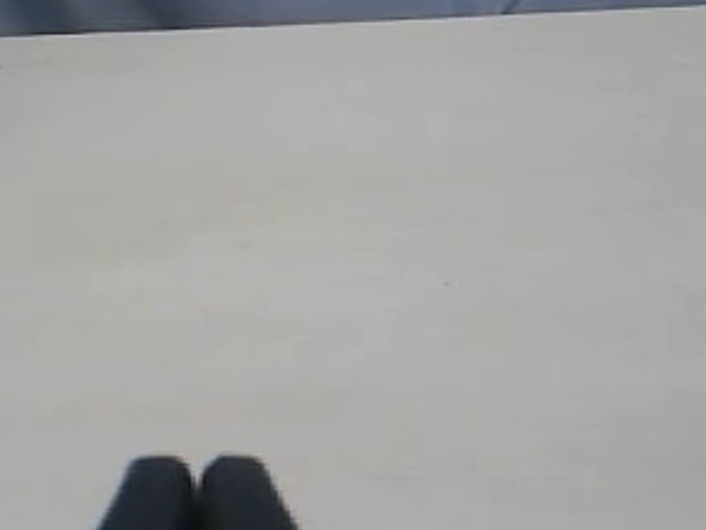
- Checking: how far is the point at [603, 360] from my camera right now? (Unit: centimetres) Leave out the unit.
= 43.9
- Let me check the distance from the point at [159, 399] to the point at [603, 360]. (Unit: centimetres) Leave out the unit.
= 15.4
- Tell me the distance between the camera and the point at [201, 283]. (Unit: centimetres) Leave out the unit.
= 47.6
- Please tell me the depth of the point at [244, 494] as seen from the camera. (Unit: centimetres) Leave out the unit.
= 10.7
